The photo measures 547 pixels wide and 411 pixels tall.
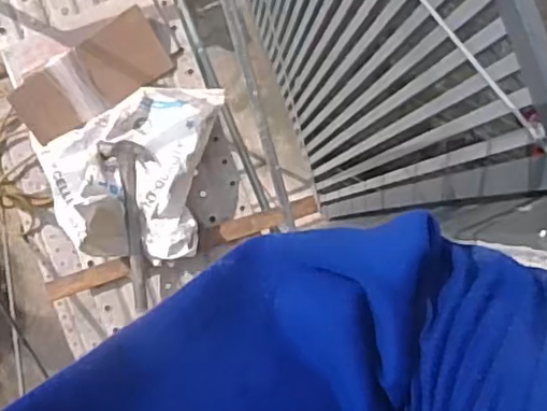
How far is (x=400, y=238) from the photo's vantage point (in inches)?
9.67

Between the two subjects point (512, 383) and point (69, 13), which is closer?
point (512, 383)

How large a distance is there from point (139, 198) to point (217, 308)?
1.153m

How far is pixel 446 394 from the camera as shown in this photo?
0.221 meters

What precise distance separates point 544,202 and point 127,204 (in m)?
1.169

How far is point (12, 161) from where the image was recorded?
2.268 metres

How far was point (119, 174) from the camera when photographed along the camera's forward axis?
4.408 feet

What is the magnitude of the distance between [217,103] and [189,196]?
0.657ft

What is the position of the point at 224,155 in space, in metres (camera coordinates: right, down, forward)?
(-0.107, -0.108, 1.442)

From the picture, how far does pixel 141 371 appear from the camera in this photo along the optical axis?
209 mm

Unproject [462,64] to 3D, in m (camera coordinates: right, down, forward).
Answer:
(0.614, -0.459, 2.141)

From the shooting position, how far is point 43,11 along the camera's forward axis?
142.6 cm

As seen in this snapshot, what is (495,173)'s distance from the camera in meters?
2.164

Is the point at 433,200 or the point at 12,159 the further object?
the point at 433,200

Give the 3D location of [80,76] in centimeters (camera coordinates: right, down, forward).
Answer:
(-39.1, -25.9, 135.2)

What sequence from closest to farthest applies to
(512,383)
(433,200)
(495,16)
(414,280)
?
(512,383), (414,280), (495,16), (433,200)

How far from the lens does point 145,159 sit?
133.5 centimetres

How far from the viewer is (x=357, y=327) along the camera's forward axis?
0.762ft

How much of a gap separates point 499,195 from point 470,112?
0.302m

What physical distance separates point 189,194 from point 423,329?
118.0 cm

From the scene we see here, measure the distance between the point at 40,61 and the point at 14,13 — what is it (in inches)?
5.42

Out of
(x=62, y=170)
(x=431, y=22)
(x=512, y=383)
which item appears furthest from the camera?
(x=431, y=22)

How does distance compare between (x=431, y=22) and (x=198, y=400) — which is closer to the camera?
(x=198, y=400)
